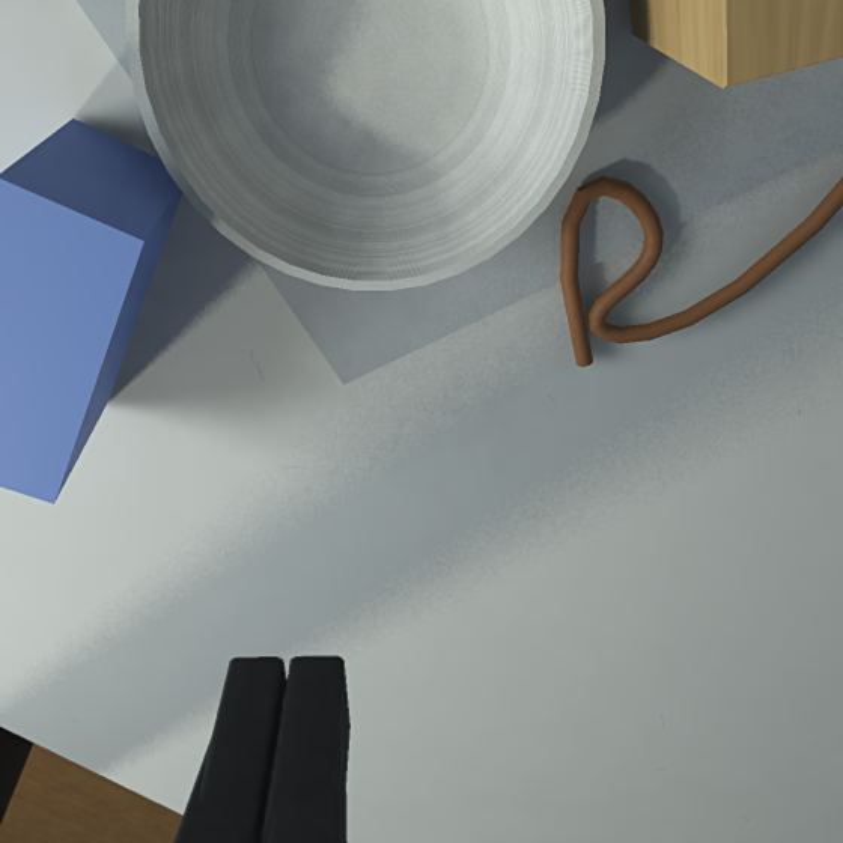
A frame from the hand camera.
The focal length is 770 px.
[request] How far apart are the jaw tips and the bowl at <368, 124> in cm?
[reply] About 16.7 centimetres.
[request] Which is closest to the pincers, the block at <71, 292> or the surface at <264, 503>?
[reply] The block at <71, 292>.
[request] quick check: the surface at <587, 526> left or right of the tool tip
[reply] Right.
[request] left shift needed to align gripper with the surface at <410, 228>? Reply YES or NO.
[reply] NO.
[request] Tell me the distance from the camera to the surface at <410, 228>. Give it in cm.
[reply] About 22.5 centimetres.
